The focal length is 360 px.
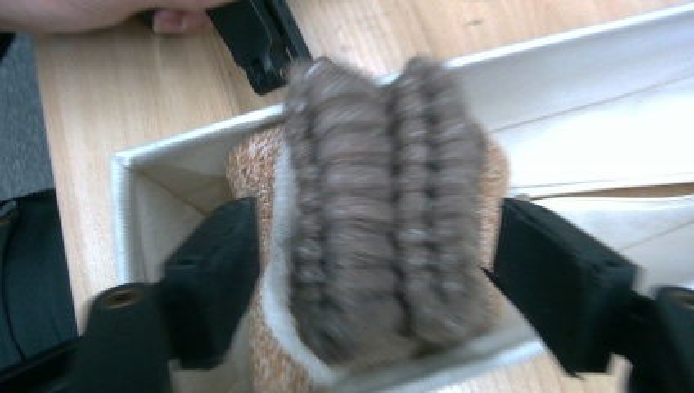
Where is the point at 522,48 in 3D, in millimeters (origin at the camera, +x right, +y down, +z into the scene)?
(70, -58, 140)

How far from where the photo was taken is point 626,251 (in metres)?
0.215

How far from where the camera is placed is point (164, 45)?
236mm

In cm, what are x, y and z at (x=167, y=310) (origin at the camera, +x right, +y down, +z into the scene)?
(-3.3, 2.1, 6.6)

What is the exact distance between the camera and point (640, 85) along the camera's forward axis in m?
0.231

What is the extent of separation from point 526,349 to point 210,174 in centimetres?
13.5

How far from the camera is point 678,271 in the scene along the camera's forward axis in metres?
0.213

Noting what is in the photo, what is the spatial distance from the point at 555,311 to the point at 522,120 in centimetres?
18.1

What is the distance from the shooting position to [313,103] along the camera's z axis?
118mm

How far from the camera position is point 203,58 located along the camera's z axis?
236mm

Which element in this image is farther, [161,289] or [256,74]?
[256,74]

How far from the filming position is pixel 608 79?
201mm

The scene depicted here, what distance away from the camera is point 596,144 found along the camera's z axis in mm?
232

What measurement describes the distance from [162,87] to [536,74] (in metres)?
0.217

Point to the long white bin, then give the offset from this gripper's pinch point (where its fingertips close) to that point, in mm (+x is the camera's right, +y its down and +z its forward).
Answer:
[573, 74], offset (106, -68, 66)

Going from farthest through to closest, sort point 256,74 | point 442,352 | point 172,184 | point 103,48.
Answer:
point 103,48
point 256,74
point 172,184
point 442,352

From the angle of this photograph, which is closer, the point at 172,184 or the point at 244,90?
the point at 172,184

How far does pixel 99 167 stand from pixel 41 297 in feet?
0.364
